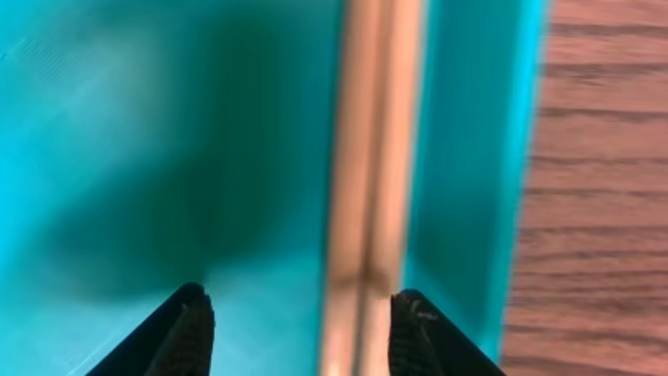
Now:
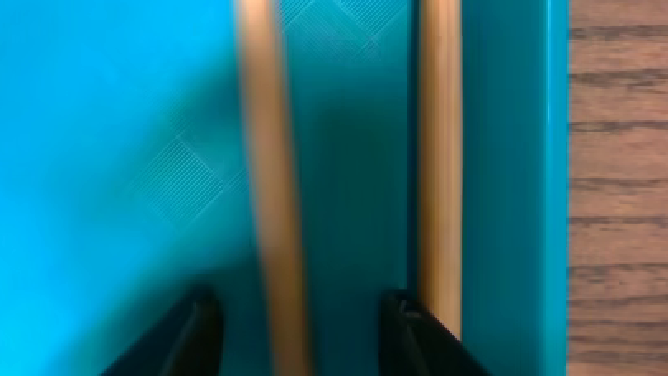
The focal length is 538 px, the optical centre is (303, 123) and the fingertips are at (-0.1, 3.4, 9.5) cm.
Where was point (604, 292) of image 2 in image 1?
[529, 250]
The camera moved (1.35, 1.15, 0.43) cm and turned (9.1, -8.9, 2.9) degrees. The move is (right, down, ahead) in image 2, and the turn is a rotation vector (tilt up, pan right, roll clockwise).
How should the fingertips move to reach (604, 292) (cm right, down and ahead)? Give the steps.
Same point in image 1: (529, 250)
Lens distortion: small
Corrected for the turn = (529, 250) rotated by (-9.1, 8.9, -2.9) degrees = (661, 345)
Parallax in x = 661 − 604 = 57 px
Pixels from centre = 661 − 303 = 358 px
Depth = (focal length × move right − pixels from centre × move ahead) / parallax = (538 × 1.35 − 358 × 0.43) / 57 = (726.3 − 153.94) / 57 = 572.36 / 57 = 10.0 cm
Right of the camera = (x − centre x) × depth / focal length = (604 − 303) × 10.0 / 538 = 5.6 cm
Down from the camera = (y − centre y) × depth / focal length = (292 − 123) × 10.0 / 538 = 3.1 cm
From the fingertips = (right, down, depth) − fingertips = (5.6, 3.1, 10.0) − (-0.1, 3.4, 9.5) = (5.7, -0.3, 0.5) cm
Between the fingers? no
